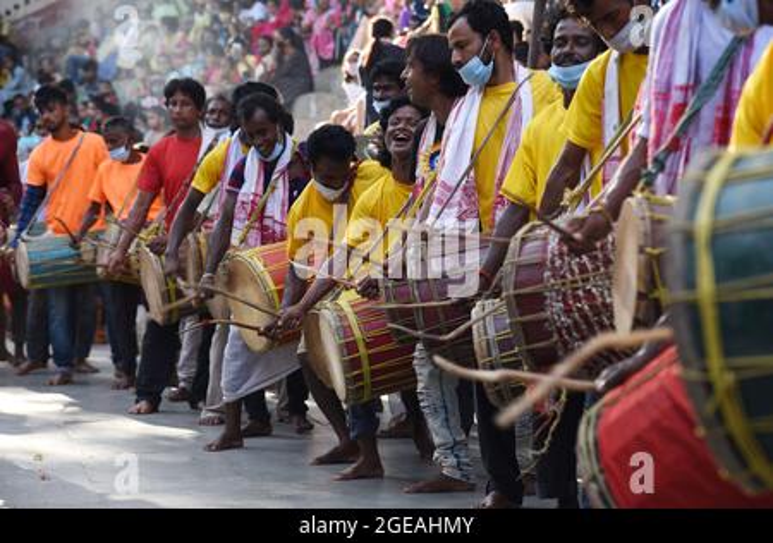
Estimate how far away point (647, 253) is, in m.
3.887
